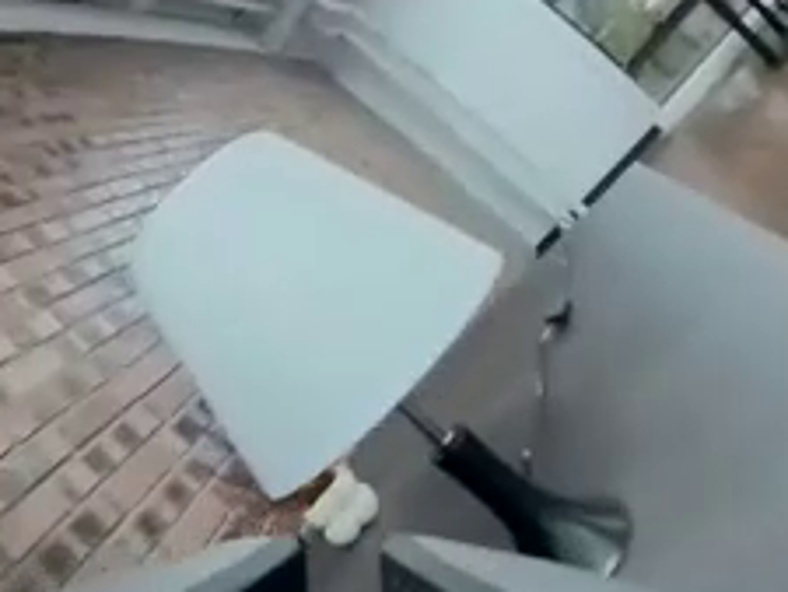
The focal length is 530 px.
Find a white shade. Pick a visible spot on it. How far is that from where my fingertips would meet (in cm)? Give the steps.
Where the fingertips would meet: pixel (294, 528), depth ≈ 10.7 cm
White shade: pixel (306, 296), depth ≈ 27.4 cm
Ahead = object depth - fingertip depth = 27.4 - 10.7 = 16.7 cm
Right of the fingertips ≈ -0.4 cm
Down from the fingertips ≈ -4.5 cm
Total distance = √(ahead² + right² + down²) = √(16.7² + (-0.4)² + (-4.5)²) = 17.3 cm
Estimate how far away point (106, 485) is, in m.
0.74
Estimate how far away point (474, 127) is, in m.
3.61
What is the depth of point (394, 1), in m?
3.57
